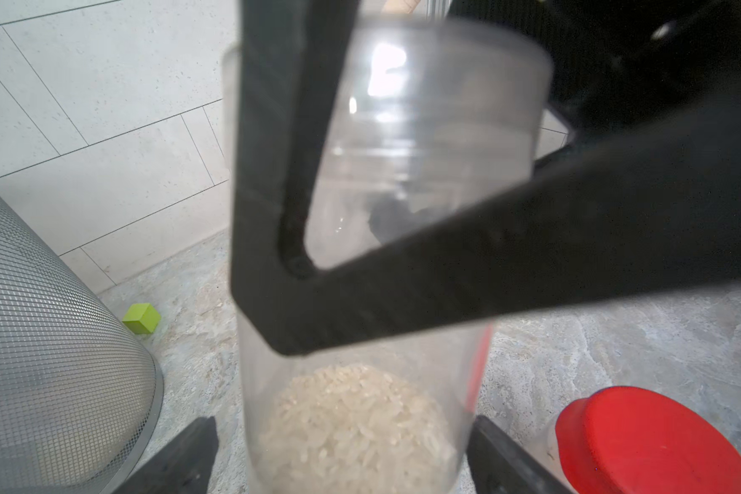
Which half of the picture (right or left) would you mask so that the red-lidded jar disappears?
Answer: right
Suppose the red-lidded jar is dragged straight away from the small green cube seen at (141, 318). Which way does it move in the camera's view, left or right?
Answer: right
If the robot must leave behind whichever item appears nearer the bottom of the photo, which of the red-lidded jar or the small green cube seen at (141, 318) does it take?
Answer: the small green cube
If the robot collected items in top-down order as shown in the photo, which of the red-lidded jar or the small green cube seen at (141, 318) would be collected later?
Answer: the red-lidded jar
Suppose the image is cut in two down the middle and only the right piece is saved. Is the small green cube seen at (141, 318) in the saved piece?
Answer: no
